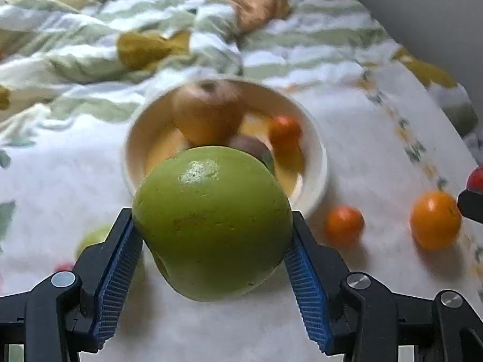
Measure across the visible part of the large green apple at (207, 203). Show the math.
Actual span ~ 4.8 cm
Edge pixels: (181, 151), (252, 290)
Span in pixels = sqrt((252 - 181)**2 + (290 - 151)**2) = 156 px
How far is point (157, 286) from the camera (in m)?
0.253
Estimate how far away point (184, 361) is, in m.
0.212
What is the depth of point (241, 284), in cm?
8.8
